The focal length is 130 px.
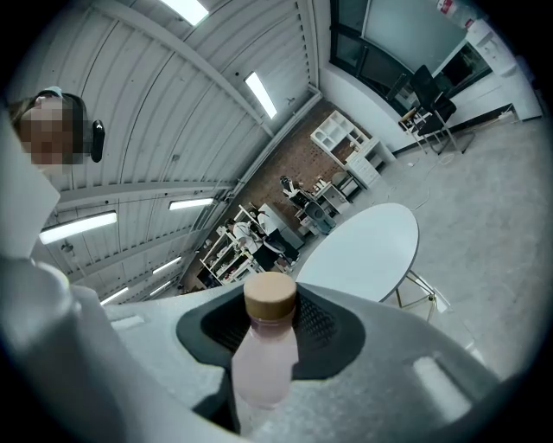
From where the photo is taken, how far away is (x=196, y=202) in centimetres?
274.8

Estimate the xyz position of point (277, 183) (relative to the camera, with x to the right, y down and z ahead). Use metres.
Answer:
(0.123, -1.038, 3.854)

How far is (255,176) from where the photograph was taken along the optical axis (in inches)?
157.77

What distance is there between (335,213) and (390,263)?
333.2 cm

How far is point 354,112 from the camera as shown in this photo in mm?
2482

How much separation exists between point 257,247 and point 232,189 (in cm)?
244.6

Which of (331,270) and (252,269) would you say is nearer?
(331,270)

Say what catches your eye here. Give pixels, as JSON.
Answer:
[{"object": "cap", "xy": [270, 298]}, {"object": "bottle", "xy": [262, 359]}]

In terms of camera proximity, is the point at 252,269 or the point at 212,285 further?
the point at 212,285

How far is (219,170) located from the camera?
313.4cm

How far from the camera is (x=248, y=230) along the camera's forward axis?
2.389 m

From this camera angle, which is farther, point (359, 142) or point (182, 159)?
point (359, 142)

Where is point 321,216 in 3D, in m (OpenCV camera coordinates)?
(0.991, -0.035, 2.601)

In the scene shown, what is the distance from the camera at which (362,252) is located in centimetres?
35.3

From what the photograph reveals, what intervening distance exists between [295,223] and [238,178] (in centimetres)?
234.2

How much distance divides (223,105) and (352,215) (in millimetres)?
3088

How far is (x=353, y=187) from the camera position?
10.329 feet

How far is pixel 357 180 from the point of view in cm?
282.1
